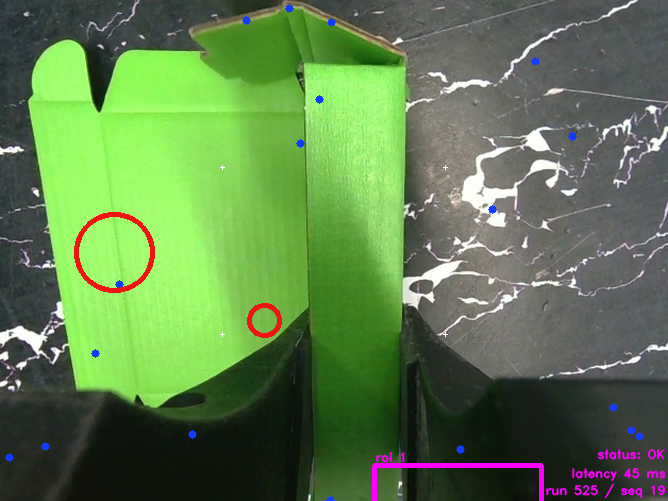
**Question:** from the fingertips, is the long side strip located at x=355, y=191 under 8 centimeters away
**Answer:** Yes.

